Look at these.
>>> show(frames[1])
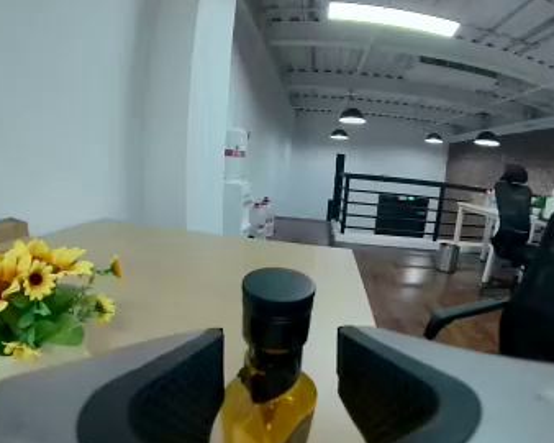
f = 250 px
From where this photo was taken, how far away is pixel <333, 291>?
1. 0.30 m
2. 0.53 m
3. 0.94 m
2
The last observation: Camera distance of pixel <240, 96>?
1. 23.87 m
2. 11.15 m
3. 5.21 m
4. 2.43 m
4
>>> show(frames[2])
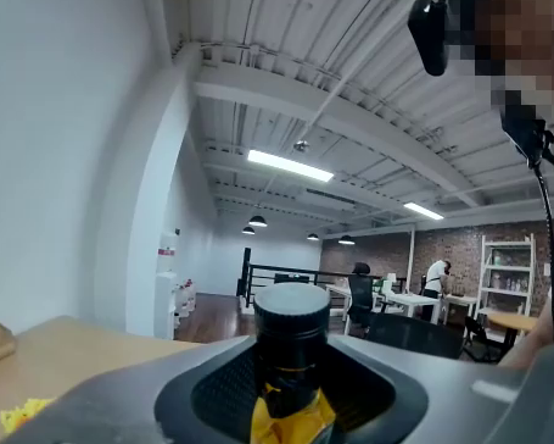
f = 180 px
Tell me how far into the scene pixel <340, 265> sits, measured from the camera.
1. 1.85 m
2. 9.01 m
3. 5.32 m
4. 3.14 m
3
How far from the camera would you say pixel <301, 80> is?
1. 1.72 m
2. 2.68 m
1
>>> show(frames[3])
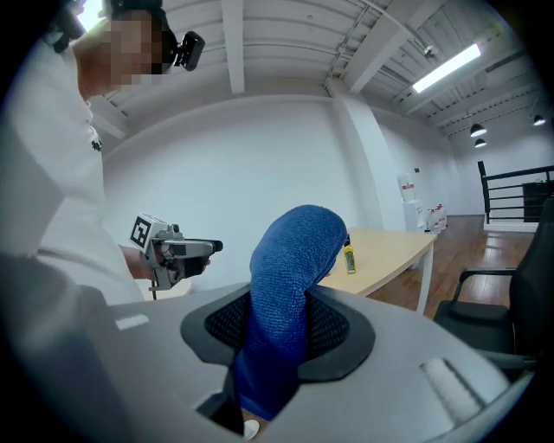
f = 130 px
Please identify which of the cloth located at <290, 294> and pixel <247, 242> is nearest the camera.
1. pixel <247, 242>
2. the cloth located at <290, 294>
2
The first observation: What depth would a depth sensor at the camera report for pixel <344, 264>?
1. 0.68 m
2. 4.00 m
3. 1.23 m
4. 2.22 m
1
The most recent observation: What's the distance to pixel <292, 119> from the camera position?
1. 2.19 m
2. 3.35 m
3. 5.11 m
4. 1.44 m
4
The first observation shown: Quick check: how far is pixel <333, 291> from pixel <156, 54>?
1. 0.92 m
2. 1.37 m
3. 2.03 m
2
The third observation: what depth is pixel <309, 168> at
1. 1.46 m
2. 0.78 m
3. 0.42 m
1
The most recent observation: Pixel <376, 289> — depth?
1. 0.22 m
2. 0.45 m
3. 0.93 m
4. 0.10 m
2
